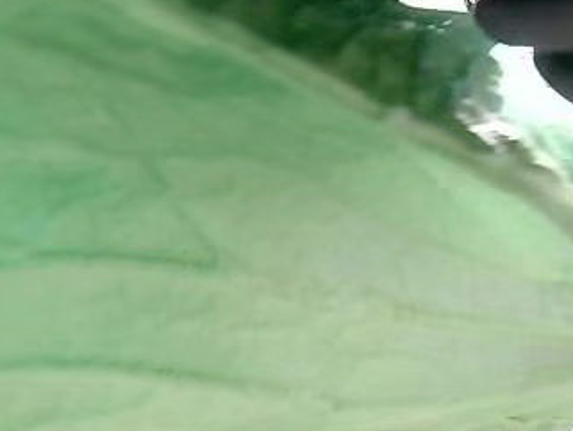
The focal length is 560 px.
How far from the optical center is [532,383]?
0.326 feet

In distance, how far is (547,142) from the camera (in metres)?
0.097

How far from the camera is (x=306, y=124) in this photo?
0.271ft

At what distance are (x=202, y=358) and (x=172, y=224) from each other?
0.064ft

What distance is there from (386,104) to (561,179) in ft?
0.135

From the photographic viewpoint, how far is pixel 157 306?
0.254 feet

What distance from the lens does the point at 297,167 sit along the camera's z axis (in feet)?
0.287

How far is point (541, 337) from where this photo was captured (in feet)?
0.318

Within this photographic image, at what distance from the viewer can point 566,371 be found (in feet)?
0.326

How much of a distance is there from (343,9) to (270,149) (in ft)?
0.075

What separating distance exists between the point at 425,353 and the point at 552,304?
2.6 cm

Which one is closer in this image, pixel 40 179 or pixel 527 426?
pixel 40 179

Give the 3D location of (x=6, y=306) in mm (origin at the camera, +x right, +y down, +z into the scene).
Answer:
(-34, 11, 71)

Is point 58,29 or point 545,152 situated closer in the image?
point 58,29

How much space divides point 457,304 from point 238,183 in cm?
4.3

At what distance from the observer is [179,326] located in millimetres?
78

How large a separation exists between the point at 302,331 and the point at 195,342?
16mm

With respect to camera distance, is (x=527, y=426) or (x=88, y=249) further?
(x=527, y=426)

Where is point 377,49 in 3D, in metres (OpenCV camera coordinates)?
(0.013, -0.024, 0.082)

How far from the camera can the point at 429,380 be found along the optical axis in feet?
0.301

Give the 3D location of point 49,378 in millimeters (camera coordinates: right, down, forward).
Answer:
(-30, 21, 73)
